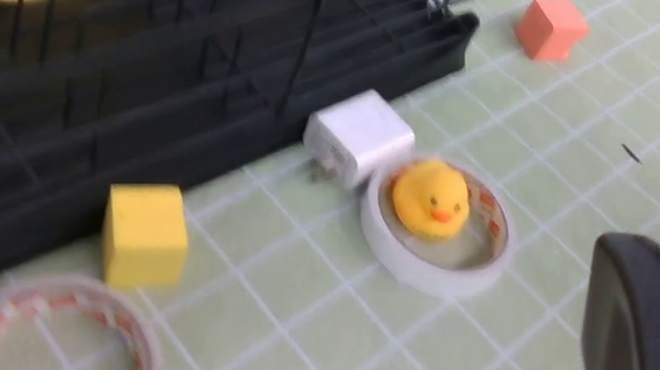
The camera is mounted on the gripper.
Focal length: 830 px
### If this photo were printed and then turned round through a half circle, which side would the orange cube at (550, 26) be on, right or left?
left

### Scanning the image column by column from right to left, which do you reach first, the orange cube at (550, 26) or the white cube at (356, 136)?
the orange cube

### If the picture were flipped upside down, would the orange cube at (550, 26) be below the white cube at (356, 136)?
yes

